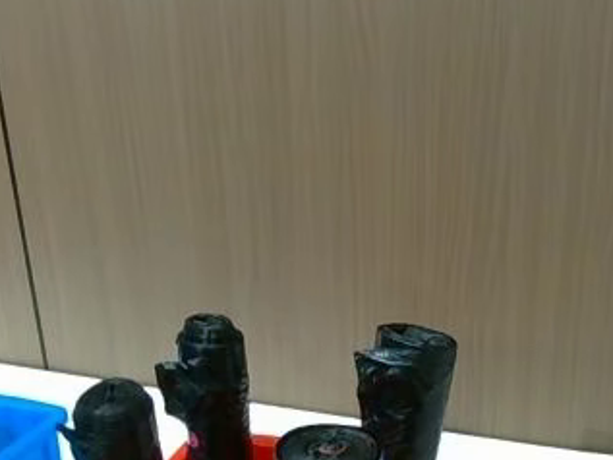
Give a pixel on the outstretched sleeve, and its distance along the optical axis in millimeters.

I can't spot any outstretched sleeve.

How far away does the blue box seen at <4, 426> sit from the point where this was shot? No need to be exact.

approx. 560 mm

